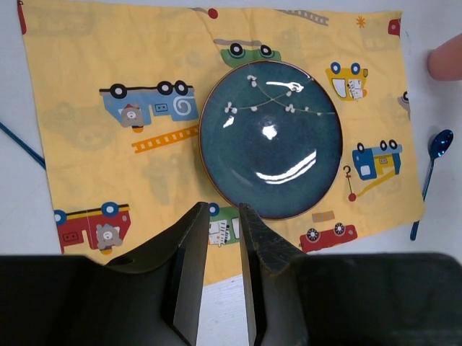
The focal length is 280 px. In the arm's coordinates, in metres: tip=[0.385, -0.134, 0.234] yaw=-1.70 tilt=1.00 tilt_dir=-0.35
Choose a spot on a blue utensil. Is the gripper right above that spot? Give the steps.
Blue utensil: at (29, 151)
Where the gripper would land: (171, 202)
Gap right in the picture ≈ -0.155 m
Gap up in the picture ≈ 0.057 m
Picture right, in the arm's axes = (cos(yaw), sin(yaw)) = (cos(-1.70), sin(-1.70)) = (-0.129, -0.992)
Picture up, in the arm's axes = (-sin(yaw), cos(yaw)) = (0.992, -0.129)
Move = gap right × picture right + gap up × picture up = -0.155 × (-0.129, -0.992) + 0.057 × (0.992, -0.129) = (0.077, 0.146) m
New position = tip + move = (0.385, -0.134) + (0.077, 0.146) = (0.462, 0.012) m
Distance to move = √(0.077² + 0.146²) = 0.165 m
Lined up (within 0.02 m)? 0.165 ≥ 0.02, so no
